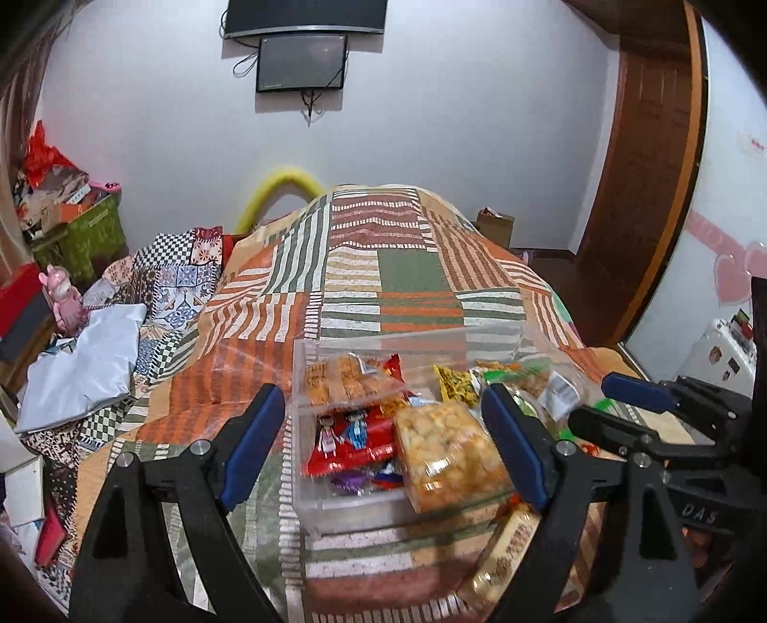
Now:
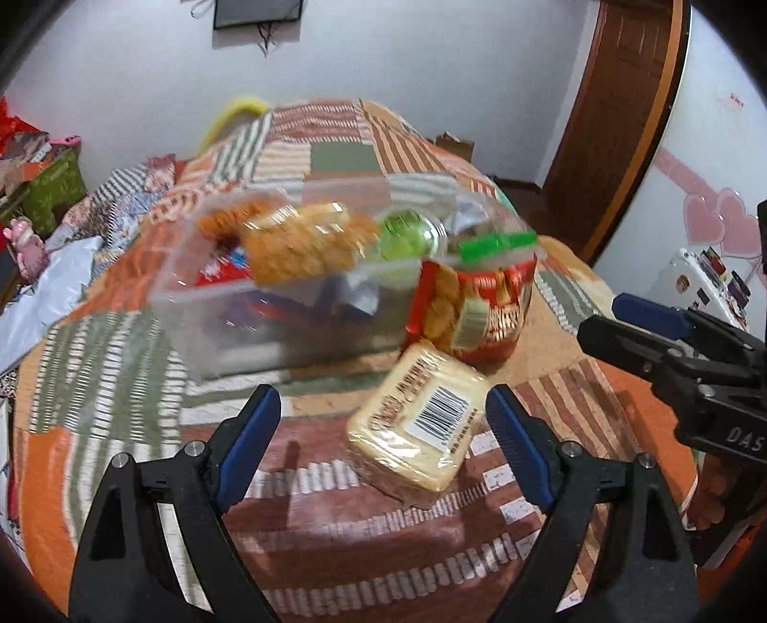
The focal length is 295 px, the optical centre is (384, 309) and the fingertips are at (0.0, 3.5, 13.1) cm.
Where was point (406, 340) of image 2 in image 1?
[507, 507]
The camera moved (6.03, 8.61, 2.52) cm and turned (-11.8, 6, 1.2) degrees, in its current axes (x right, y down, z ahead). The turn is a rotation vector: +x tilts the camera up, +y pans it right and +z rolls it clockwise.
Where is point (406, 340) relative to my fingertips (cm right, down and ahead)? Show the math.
Same point in image 1: (507, 507)
Lens distortion: too large to triangulate
Depth: about 17.5 cm
Right of the camera = (x - centre x) * depth / focal length = (406 - 384) * 17.5 / 295 = 1.3 cm
Down from the camera = (y - centre y) * depth / focal length = (340 - 309) * 17.5 / 295 = 1.8 cm
From the fingertips = (right, down, depth) - fingertips = (1.3, 1.8, 17.5) - (0.0, 3.5, 13.1) = (1.3, -1.7, 4.4) cm
Between the fingers? no
